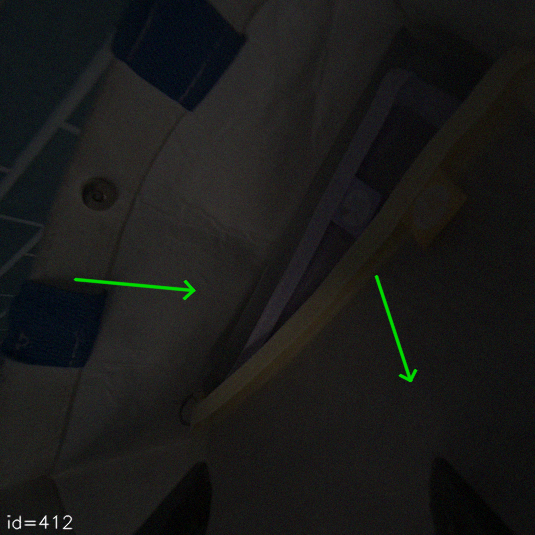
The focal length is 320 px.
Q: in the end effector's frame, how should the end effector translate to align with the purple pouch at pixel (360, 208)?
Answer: 2.0 centimeters to the right, 5.6 centimeters up
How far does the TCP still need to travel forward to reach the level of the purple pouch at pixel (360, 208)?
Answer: 7.7 centimeters
